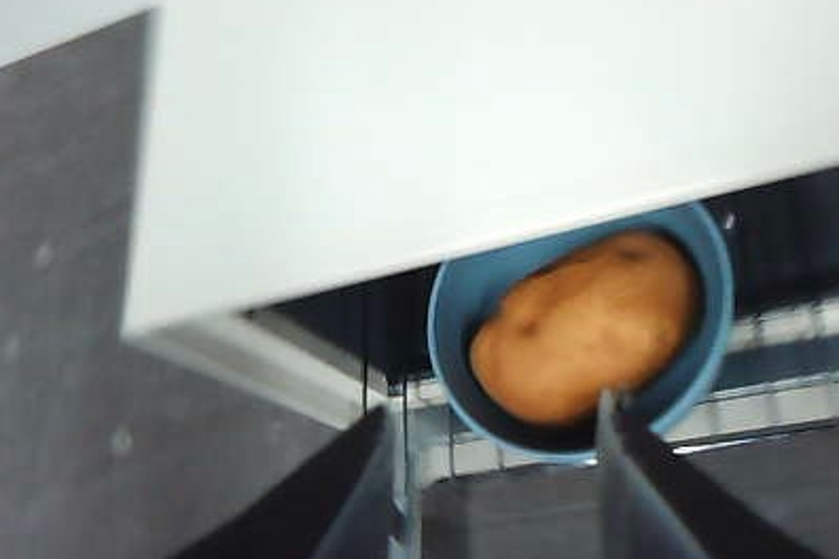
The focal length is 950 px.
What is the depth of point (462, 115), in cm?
32.2
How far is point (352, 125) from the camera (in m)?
0.34
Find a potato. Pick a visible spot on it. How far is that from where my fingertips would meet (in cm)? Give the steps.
Where the fingertips would meet: pixel (505, 426), depth ≈ 13.4 cm
Potato: pixel (590, 325), depth ≈ 34.6 cm
Ahead = object depth - fingertip depth = 34.6 - 13.4 = 21.2 cm
Right of the fingertips ≈ 3.0 cm
Down from the fingertips ≈ 0.4 cm
Total distance = √(ahead² + right² + down²) = √(21.2² + 3.0² + 0.4²) = 21.4 cm
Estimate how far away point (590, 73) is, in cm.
30.9
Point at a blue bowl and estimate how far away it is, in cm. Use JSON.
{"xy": [473, 282], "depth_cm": 37.9}
